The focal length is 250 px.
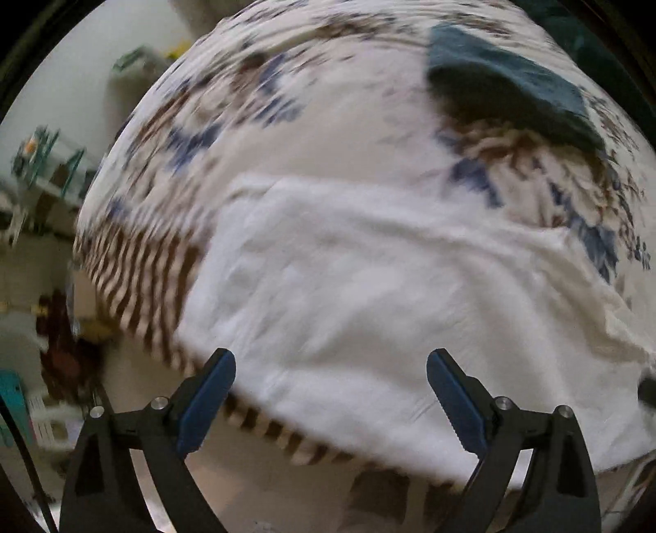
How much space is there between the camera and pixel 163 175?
1.077 ft

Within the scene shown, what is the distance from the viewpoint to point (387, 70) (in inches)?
10.88

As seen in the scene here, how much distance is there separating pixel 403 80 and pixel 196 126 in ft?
1.125

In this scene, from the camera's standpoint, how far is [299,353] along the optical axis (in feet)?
0.679

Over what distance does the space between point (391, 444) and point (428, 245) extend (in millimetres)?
176

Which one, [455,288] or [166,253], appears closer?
[455,288]

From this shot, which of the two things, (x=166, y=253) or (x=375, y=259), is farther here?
(x=166, y=253)

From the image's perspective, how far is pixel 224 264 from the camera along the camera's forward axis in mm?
239

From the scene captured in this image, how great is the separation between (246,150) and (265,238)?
151 mm

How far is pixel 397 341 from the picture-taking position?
0.193m

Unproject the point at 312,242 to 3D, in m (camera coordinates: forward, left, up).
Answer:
(0.227, 0.016, 0.032)

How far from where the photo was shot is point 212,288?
24.0 centimetres

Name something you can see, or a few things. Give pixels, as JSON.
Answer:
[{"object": "dark teal cloth", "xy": [512, 94]}]

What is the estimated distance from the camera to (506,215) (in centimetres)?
20.8

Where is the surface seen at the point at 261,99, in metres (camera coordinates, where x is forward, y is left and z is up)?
(0.307, 0.105, 0.275)

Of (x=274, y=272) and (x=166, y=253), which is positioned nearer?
(x=274, y=272)

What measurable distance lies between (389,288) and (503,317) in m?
0.105

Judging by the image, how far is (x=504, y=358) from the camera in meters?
0.168
